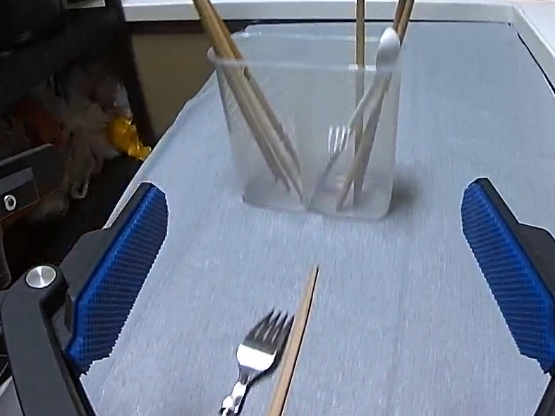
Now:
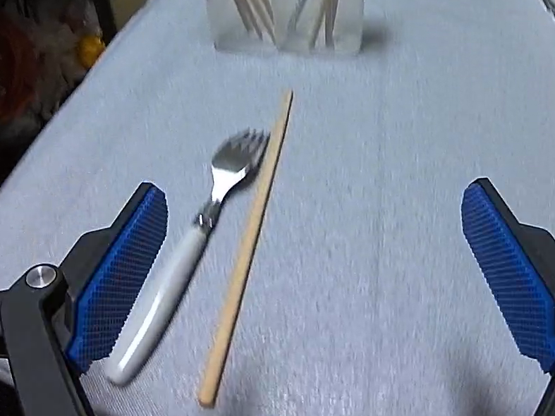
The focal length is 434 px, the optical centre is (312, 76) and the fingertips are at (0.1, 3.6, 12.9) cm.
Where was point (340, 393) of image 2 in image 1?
out of view
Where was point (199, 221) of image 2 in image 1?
[224, 410]
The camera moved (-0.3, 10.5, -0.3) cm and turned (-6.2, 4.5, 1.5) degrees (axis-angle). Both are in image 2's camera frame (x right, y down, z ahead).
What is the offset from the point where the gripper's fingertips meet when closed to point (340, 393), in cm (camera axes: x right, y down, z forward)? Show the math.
In image 1: out of view, so can't triangulate
Depth ≈ 15.0 cm
Right of the camera ≈ 1.2 cm
Down from the camera ≈ 13.7 cm
From the fingertips = (right, down, depth) − fingertips = (1.2, 13.7, 15.0) − (0.1, 3.6, 12.9) = (1.1, 10.1, 2.1) cm
Would closing now pinch that exact spot? no
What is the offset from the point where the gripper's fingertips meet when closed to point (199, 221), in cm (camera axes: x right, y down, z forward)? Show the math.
In image 1: (224, 410)
Lens distortion: too large to triangulate
Depth ≈ 22.9 cm
Right of the camera ≈ -6.4 cm
Down from the camera ≈ 8.2 cm
From the fingertips = (right, down, depth) − fingertips = (-6.4, 8.2, 22.9) − (0.1, 3.6, 12.9) = (-6.5, 4.6, 10.0) cm
Would closing now pinch that exact spot? no
